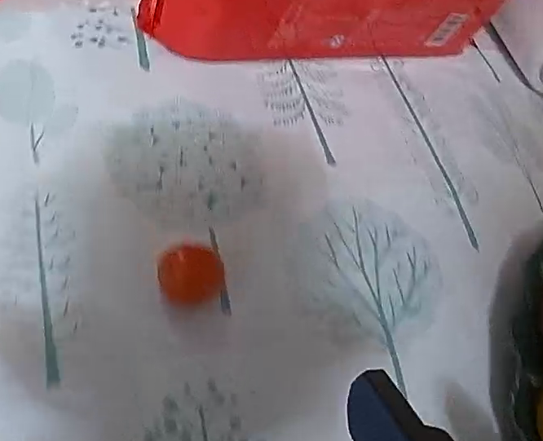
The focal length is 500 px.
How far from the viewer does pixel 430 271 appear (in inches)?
11.01

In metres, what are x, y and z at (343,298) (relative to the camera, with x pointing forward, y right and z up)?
(0.253, 0.038, -0.039)

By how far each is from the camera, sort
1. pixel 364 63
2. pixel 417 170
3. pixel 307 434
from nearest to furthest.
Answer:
1. pixel 307 434
2. pixel 417 170
3. pixel 364 63

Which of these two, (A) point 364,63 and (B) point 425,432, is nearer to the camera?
(B) point 425,432

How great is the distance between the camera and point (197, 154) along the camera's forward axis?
0.271 meters

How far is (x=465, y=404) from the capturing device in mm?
245

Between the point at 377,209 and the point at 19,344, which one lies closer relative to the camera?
the point at 19,344

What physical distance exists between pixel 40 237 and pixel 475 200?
27.1cm

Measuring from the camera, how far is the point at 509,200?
337 millimetres

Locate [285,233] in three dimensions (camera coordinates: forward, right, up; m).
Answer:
(0.262, 0.008, -0.007)

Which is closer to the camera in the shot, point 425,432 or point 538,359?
point 425,432

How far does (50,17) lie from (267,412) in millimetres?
281

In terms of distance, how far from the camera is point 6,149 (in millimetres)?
237

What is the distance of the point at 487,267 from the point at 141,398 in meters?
0.221

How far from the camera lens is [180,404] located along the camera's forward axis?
0.202m

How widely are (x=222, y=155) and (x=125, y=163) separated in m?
0.053

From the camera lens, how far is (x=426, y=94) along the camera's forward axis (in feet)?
1.198

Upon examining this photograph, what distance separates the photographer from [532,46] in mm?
399

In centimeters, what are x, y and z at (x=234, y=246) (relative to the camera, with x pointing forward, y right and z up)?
(24.9, -1.8, -1.3)

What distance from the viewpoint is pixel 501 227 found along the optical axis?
319 mm

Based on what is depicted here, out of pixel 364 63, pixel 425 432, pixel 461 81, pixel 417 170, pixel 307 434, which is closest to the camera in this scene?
pixel 425 432

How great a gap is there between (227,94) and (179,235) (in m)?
0.105

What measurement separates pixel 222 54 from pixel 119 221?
0.436ft
